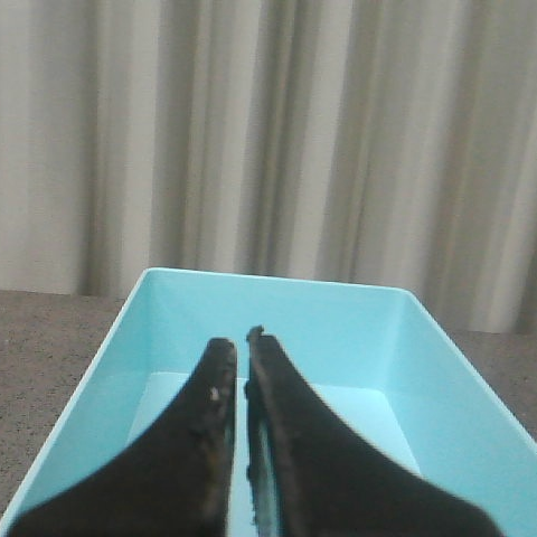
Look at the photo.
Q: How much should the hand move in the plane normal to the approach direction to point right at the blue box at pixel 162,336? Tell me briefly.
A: It's 6.6cm to the left and 18.1cm down.
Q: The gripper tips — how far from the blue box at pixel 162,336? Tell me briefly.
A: 39.6cm from the fingertips.
